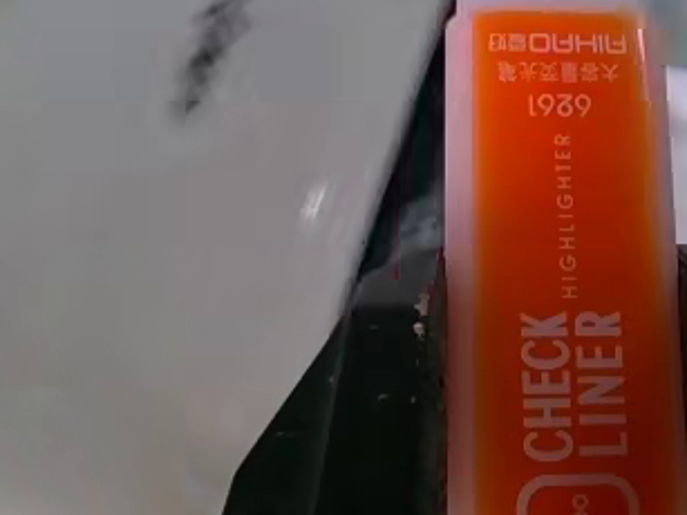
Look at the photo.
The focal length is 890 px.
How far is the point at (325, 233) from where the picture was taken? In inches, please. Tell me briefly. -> Estimated at 7.3 inches.
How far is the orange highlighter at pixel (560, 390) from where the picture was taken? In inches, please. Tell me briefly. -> Estimated at 3.4 inches.
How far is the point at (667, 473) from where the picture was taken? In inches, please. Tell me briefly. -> Estimated at 3.3 inches.
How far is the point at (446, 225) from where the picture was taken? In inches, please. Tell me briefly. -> Estimated at 3.9 inches.
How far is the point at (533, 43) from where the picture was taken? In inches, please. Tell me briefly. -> Estimated at 3.9 inches.
